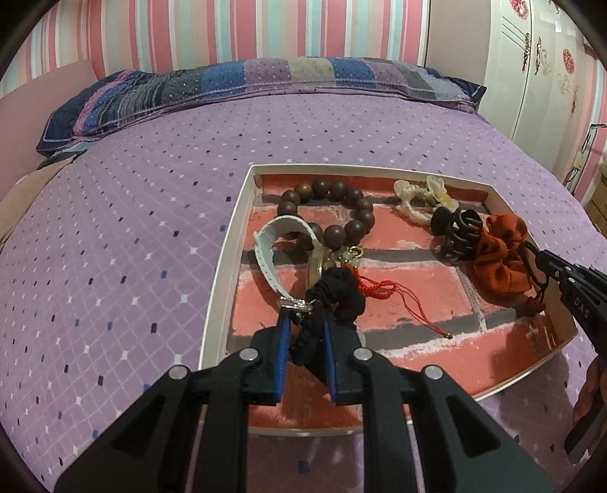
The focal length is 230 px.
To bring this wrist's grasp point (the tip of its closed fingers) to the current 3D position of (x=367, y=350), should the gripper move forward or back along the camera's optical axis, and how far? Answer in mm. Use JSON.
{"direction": "back", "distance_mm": 53}

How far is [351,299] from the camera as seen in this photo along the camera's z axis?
0.118 meters

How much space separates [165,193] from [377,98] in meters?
0.808

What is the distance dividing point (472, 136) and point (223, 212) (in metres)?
0.725

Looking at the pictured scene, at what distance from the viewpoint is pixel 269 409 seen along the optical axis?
0.117 m

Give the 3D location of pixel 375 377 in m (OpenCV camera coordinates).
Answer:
(0.023, 0.040, 0.063)

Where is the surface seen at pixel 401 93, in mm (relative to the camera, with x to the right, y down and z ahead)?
(405, -645, 746)

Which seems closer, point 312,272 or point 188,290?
point 312,272

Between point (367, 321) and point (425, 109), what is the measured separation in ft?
2.799

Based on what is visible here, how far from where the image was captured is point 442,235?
21.8 centimetres

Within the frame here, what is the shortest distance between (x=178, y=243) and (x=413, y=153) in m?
0.390

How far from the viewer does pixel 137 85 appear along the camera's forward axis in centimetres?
71.4

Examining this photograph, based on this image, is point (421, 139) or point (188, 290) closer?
point (188, 290)

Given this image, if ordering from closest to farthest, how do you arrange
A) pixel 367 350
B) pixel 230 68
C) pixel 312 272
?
pixel 367 350 → pixel 312 272 → pixel 230 68

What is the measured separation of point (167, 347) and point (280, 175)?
0.670 ft

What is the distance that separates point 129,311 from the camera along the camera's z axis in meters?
0.156

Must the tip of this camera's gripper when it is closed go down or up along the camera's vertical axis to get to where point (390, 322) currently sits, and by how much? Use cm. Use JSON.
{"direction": "down", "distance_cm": 1.9}

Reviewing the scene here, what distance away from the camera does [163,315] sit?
157mm

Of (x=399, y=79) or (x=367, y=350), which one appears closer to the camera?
(x=367, y=350)

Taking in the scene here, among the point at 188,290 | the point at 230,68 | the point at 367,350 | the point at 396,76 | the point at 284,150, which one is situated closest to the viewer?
the point at 367,350

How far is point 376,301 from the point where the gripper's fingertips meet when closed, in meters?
0.069

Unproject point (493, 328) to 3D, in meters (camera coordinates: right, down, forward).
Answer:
(0.167, 0.070, 0.146)

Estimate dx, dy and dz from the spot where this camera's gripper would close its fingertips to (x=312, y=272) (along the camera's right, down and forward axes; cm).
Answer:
(0.5, -2.0, 1.1)

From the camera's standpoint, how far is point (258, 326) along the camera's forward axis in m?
0.156

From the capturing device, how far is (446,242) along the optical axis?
0.196 metres

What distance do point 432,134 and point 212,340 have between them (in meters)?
0.590

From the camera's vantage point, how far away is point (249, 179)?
0.231m
